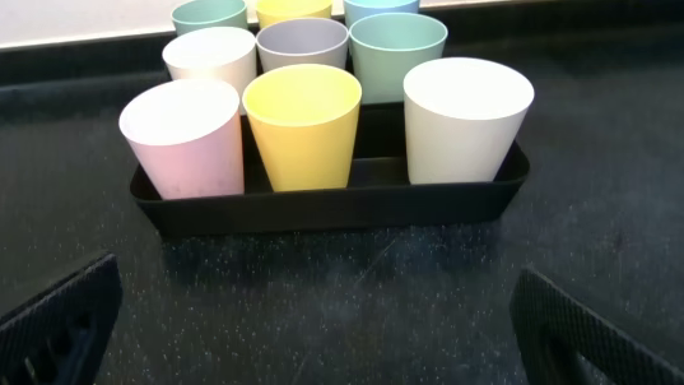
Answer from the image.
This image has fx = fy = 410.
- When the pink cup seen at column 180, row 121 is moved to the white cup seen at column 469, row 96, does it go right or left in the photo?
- Right
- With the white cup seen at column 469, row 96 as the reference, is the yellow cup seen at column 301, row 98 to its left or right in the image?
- Left
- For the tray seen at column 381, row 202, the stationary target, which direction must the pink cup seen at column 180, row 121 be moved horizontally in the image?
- Right
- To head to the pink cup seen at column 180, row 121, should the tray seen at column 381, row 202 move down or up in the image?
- Up
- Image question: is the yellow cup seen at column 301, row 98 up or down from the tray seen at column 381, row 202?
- Up
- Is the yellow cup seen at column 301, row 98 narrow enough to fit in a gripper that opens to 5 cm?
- No
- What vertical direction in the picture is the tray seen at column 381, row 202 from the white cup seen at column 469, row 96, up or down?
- Down
